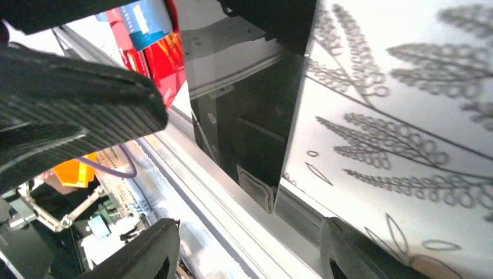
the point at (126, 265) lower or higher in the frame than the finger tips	Lower
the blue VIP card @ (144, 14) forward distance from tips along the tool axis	3.5 cm
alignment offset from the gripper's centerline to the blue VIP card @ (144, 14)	Left by 4.3 cm, then up by 7.5 cm
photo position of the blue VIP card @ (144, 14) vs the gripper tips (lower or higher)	Higher
